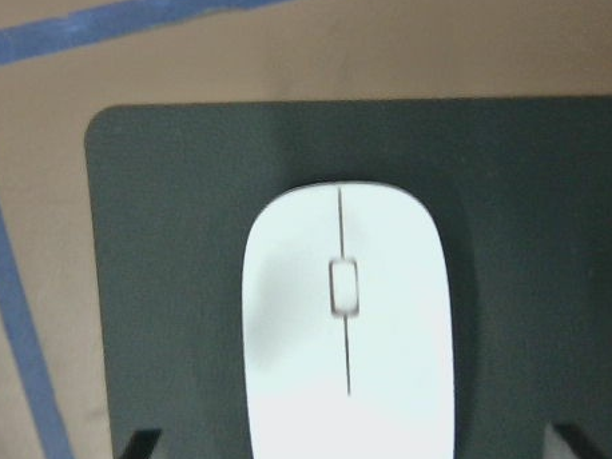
[request] Of the spot at x=255, y=256 and the spot at x=237, y=396, which is a longer way from the camera?
[reply] the spot at x=237, y=396
[request] What is the distance between the camera and the mouse at x=348, y=366?
[reply] 17.7 centimetres
[request] In this picture, how far from the camera is the spot at x=282, y=88?
[reply] 18.3 centimetres
